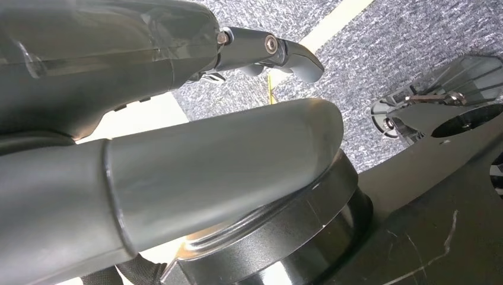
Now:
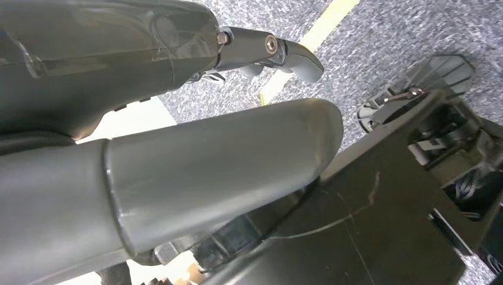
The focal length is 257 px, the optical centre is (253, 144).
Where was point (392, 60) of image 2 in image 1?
[419, 55]
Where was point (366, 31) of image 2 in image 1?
[396, 20]
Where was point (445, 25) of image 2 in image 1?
[487, 21]
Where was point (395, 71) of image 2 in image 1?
[420, 67]
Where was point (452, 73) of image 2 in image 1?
[485, 76]
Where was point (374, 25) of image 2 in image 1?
[406, 13]
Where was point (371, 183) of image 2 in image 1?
[448, 225]
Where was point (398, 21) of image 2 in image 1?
[434, 11]
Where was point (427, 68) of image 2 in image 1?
[458, 68]
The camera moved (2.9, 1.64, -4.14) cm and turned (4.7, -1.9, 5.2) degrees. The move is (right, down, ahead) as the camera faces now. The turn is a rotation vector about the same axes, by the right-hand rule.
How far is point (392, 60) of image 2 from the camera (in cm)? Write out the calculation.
Match in image 1: (419, 55)
Lens distortion: small
Corrected for the turn = (419, 55) rotated by (-4.7, 1.9, -5.2) degrees = (419, 62)
Disparity in x = 419 − 392 = 27 px
Pixels from centre = 419 − 253 = 166 px
Depth = (focal length × move right − pixels from centre × move ahead) / disparity = (257 × 2.9 − 166 × (-4.14)) / 27 = (745.3 − (-687.24)) / 27 = 1432.54 / 27 = 53.1 cm
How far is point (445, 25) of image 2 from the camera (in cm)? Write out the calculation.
Match in image 1: (487, 21)
Lens distortion: small
Corrected for the turn = (487, 21) rotated by (-4.7, 1.9, -5.2) degrees = (482, 22)
Disparity in x = 482 − 445 = 37 px
Pixels from centre = 482 − 253 = 229 px
Depth = (focal length × move right − pixels from centre × move ahead) / disparity = (257 × 2.9 − 229 × (-4.14)) / 37 = (745.3 − (-948.06)) / 37 = 1693.36 / 37 = 45.8 cm
